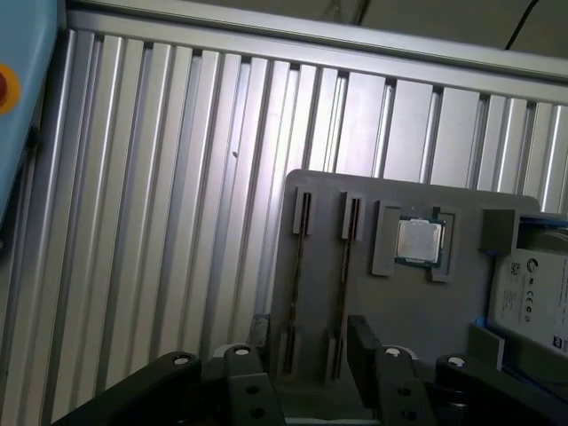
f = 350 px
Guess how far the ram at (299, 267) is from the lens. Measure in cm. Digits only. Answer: 26.9
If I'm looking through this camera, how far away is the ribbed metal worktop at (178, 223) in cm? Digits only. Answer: 28.2
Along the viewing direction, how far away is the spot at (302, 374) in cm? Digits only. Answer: 27.9
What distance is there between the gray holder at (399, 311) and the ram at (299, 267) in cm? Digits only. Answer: 8.9
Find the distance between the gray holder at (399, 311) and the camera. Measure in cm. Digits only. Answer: 27.9
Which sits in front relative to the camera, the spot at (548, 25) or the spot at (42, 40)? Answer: spot at (42, 40)
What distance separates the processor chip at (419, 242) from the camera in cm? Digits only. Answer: 27.0
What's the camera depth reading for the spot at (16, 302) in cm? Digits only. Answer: 28.4
